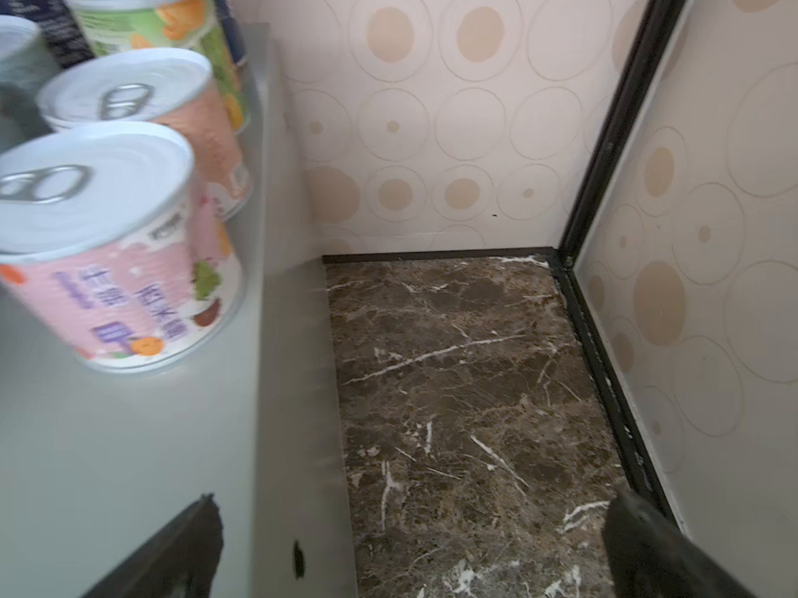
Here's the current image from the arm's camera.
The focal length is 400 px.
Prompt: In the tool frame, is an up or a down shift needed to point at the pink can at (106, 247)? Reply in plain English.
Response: In the tool frame, the vertical direction toward the pink can at (106, 247) is up.

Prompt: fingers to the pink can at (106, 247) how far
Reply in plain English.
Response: Right now, the pink can at (106, 247) is 11.9 centimeters from the gripper tips.

